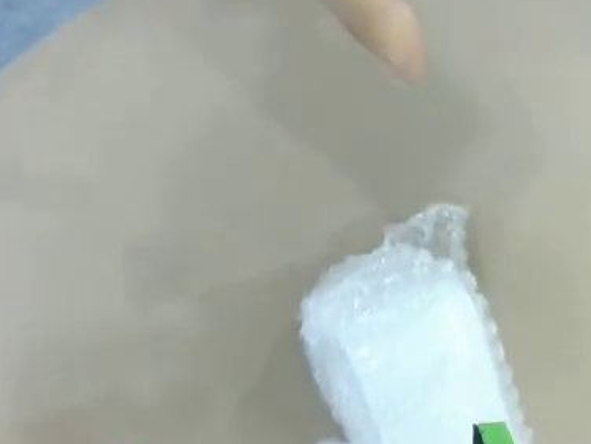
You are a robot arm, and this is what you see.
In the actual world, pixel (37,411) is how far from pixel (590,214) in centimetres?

30.0 cm

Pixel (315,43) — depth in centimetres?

24.2 cm

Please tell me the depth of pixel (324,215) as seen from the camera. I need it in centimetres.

25.4 cm

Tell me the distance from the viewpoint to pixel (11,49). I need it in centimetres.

113.8 cm

